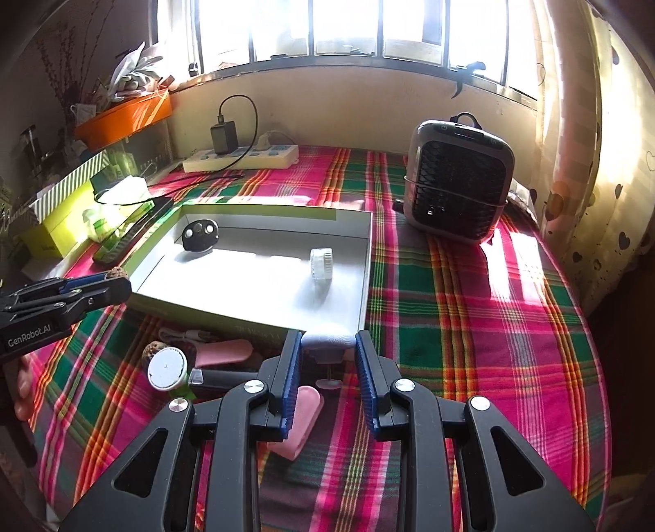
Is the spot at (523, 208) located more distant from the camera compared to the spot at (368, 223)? Yes
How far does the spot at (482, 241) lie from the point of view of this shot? Approx. 253 millimeters
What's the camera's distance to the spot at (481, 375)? Approx. 160 millimeters
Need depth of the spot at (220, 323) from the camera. Approx. 169 millimeters
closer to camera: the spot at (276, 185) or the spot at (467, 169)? The spot at (467, 169)
